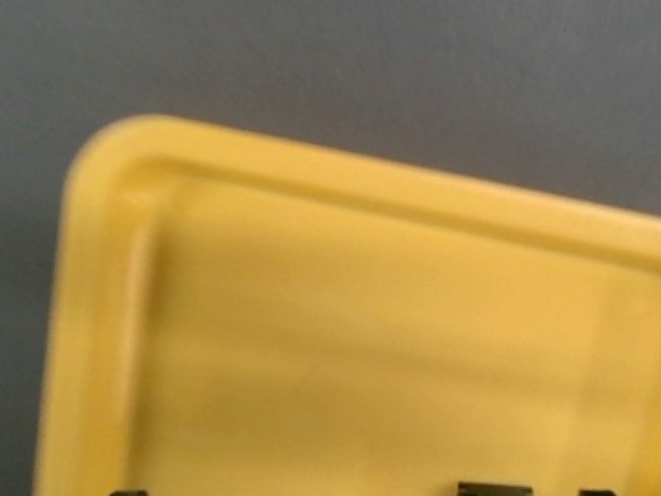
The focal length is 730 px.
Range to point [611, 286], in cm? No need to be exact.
I'd say 28 centimeters.
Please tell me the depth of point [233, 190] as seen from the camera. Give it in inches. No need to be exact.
That's 12 inches.
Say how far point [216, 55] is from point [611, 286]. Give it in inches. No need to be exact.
The distance is about 7 inches.
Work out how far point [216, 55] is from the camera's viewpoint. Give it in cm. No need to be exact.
30 centimeters.
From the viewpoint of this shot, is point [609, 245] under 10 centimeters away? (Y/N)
N.
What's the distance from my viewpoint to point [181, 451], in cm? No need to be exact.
Roughly 33 centimeters.
